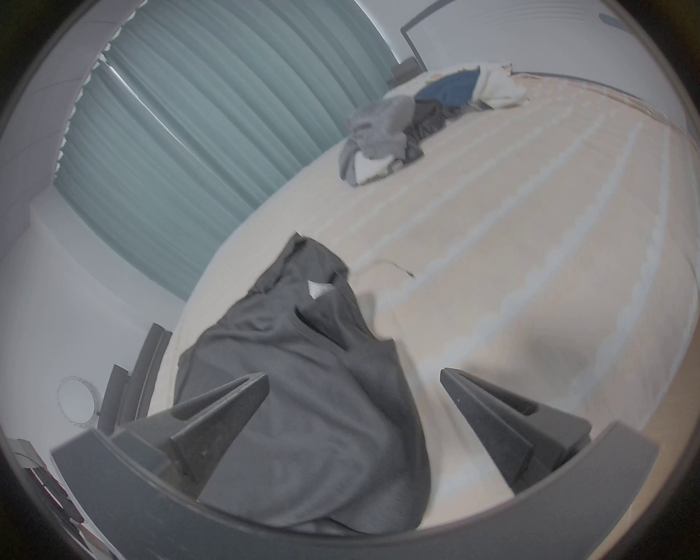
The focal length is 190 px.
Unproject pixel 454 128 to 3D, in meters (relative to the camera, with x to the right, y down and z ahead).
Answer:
(0.240, -0.344, 0.322)

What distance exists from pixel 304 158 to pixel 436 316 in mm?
1582

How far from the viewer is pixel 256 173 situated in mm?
1309

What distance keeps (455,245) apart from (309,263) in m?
0.210

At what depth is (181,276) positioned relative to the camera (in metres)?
1.874

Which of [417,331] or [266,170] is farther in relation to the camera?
[266,170]

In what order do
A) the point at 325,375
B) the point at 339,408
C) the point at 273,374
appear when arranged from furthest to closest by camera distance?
the point at 273,374, the point at 325,375, the point at 339,408

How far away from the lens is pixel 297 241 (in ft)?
1.159

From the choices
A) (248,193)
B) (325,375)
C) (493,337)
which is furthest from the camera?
(248,193)

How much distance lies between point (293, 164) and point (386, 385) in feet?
5.332

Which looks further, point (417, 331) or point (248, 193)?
point (248, 193)

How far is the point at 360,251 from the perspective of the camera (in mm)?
252

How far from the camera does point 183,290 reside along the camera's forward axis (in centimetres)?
203.0

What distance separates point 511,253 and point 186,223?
87.70 inches

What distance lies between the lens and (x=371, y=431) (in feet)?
0.375

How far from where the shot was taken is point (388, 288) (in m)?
0.193

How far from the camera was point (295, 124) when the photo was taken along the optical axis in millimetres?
1129

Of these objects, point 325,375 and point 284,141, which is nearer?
point 325,375

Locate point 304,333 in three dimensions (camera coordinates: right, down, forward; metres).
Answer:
(-0.047, 0.057, 0.197)

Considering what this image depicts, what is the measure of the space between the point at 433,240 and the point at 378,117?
29.0 cm

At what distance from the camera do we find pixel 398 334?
0.523ft

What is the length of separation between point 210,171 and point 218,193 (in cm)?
19.6

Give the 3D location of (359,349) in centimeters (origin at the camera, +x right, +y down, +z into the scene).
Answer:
(0.8, 5.6, 14.8)
